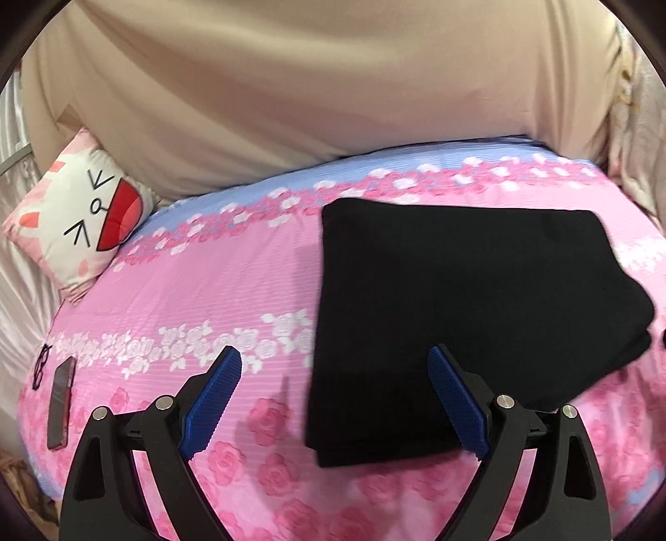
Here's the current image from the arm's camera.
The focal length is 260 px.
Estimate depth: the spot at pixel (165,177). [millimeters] 489
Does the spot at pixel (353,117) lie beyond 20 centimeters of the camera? yes
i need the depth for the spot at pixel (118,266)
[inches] 16.6
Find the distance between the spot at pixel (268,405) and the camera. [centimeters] 17.6
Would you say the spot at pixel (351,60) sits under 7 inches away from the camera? no
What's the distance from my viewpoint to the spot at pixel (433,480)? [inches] 4.4
